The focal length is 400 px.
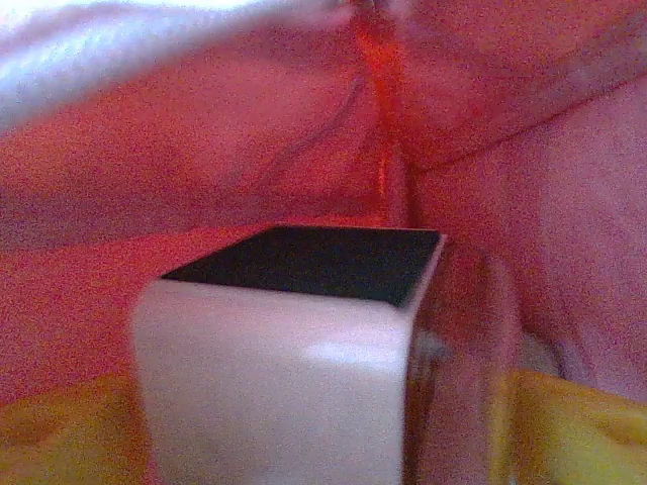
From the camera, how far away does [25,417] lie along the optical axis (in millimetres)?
71

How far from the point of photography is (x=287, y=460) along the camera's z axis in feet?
0.22

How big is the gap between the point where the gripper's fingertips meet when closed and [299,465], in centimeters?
2.7

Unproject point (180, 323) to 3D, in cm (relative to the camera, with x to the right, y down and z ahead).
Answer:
(-2.6, 1.5, 6.9)

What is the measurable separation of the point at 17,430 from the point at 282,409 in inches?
1.93

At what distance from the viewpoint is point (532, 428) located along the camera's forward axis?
83 mm

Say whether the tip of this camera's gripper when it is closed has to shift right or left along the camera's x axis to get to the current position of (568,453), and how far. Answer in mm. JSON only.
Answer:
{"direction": "right", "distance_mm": 43}

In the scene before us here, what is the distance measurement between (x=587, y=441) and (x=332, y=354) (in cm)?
4.6

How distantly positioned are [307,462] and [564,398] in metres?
0.05

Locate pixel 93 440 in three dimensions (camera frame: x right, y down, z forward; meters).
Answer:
(-0.043, 0.037, 0.073)

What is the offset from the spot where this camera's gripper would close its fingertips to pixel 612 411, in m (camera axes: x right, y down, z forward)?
(0.051, -0.004, -0.023)

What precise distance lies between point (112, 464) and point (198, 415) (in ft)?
0.08

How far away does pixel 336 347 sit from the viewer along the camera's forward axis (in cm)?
6.2

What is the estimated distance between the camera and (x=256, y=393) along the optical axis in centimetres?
6.7

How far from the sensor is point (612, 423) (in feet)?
0.23

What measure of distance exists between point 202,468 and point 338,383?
0.03m

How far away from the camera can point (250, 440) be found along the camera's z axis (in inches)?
2.73

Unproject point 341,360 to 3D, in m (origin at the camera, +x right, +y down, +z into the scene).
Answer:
(0.002, 0.019, 0.062)

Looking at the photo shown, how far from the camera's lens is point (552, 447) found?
7.6 centimetres

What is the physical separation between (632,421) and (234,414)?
72 millimetres

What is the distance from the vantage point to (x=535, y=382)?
83 mm
